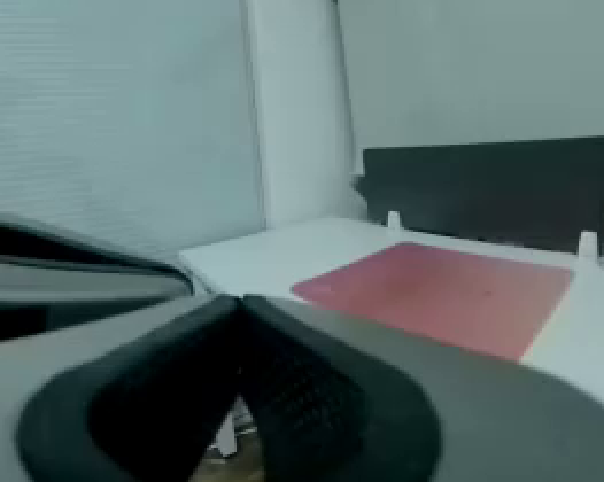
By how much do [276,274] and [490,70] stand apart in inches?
32.17

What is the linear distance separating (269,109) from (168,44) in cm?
42.0

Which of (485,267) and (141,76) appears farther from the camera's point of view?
(141,76)

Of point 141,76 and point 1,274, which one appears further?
point 141,76

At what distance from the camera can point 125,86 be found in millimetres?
864

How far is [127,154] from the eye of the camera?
3.028 ft

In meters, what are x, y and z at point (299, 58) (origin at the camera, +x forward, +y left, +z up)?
(1.183, -0.007, 0.676)

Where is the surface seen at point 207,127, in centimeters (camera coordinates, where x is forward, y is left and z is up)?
(105.4, 30.4, 36.0)

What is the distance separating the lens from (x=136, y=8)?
81.5 cm

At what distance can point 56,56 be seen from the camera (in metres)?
0.72

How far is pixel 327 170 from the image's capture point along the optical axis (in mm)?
1356

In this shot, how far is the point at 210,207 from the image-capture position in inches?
44.20

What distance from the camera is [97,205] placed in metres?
0.91

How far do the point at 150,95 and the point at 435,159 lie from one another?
853 millimetres

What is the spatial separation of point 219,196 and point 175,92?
37.2cm

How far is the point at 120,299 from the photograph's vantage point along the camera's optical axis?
95mm

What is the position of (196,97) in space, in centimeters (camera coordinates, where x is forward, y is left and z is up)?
(100.7, 33.7, 44.9)

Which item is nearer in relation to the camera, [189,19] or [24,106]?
[24,106]

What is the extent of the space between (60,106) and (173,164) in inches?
15.11

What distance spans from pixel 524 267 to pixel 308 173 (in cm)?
80.5

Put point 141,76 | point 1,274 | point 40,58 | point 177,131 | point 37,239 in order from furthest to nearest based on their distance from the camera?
point 177,131 > point 141,76 > point 40,58 > point 37,239 > point 1,274

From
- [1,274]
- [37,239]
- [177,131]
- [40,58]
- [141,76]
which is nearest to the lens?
[1,274]

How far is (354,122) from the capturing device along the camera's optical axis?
1.33 m
